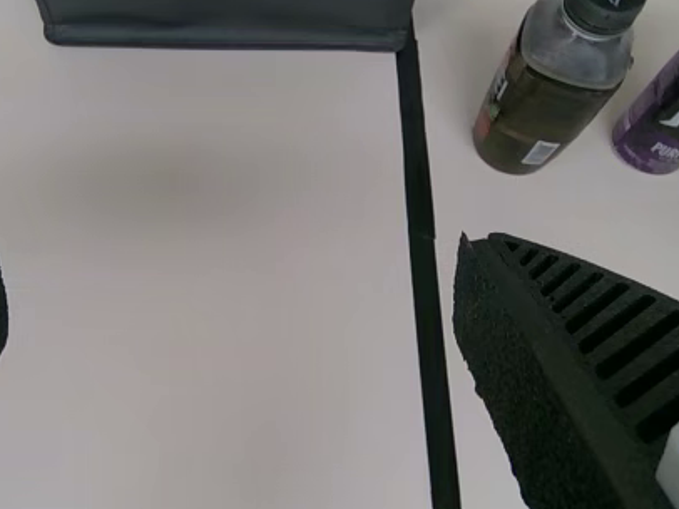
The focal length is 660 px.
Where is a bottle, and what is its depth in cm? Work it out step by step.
Position in the image: (567, 61)
Opposite edges: (513, 44), (612, 93)
Span in pixels = sqrt((612 - 513)^2 + (93 - 44)^2) = 110 px
Actual span: about 6.5 cm
Distance = focal length * actual span / span in pixels = 660 * 6.5 / 110 = 39.0 cm
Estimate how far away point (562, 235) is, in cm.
47.5
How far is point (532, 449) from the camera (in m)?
0.08
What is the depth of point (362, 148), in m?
0.50
